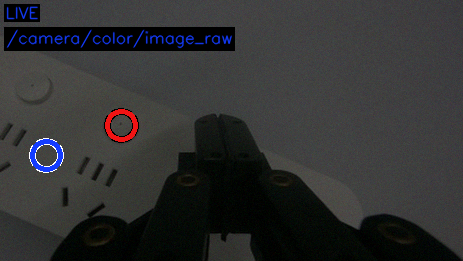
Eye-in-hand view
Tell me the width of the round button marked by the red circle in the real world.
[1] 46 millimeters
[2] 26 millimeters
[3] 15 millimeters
3
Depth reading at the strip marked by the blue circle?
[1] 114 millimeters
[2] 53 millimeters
1
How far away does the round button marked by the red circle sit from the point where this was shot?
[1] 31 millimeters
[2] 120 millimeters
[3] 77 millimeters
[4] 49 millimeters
2
